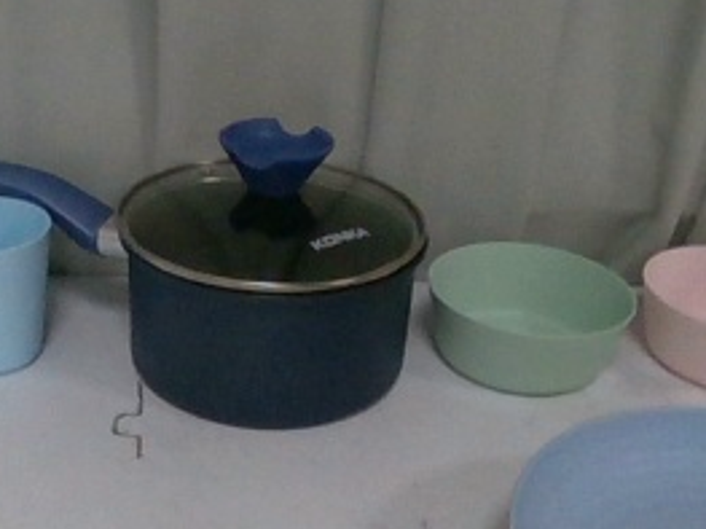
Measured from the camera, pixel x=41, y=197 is 61cm away.
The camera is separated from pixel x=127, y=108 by 63cm.
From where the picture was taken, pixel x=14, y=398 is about 57cm away.
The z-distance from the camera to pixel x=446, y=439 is 58cm.
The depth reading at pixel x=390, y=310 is 57cm.
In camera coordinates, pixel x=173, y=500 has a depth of 51cm.
